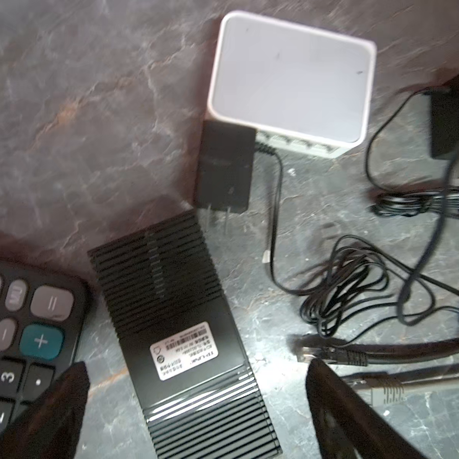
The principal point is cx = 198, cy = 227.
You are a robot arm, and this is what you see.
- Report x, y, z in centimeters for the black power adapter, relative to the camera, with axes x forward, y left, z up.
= [15.7, -1.8, 3.4]
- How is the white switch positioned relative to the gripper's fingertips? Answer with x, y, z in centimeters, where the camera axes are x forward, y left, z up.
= [7.2, -6.1, 14.0]
